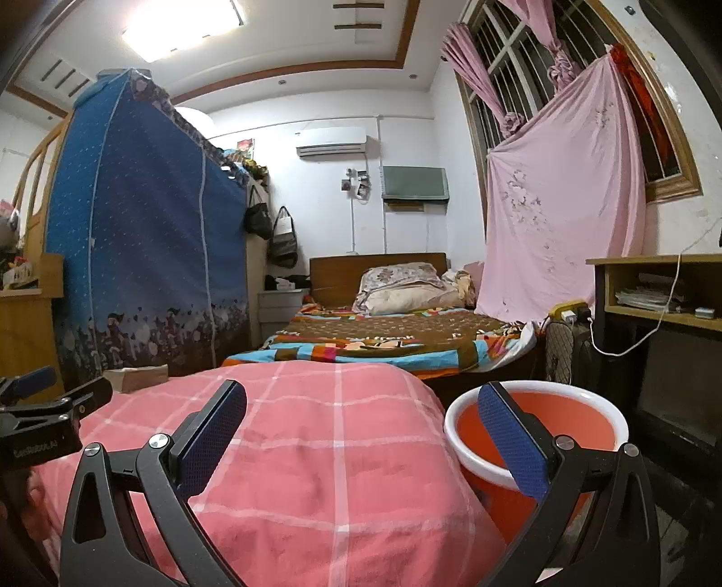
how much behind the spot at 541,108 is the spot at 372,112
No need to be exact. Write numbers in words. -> One hundred seventy-four centimetres
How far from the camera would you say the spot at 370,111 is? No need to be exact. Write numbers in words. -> Two hundred seventy-nine centimetres
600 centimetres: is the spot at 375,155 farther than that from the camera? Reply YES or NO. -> NO
